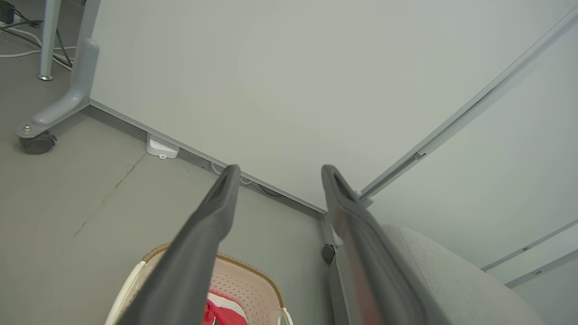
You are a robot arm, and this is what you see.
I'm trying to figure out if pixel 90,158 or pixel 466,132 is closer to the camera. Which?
pixel 90,158
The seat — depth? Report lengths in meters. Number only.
0.515
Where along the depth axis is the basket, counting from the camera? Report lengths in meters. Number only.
0.472
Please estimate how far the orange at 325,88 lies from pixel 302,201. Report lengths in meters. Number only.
Not in this picture
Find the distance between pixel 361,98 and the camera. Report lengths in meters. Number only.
0.646
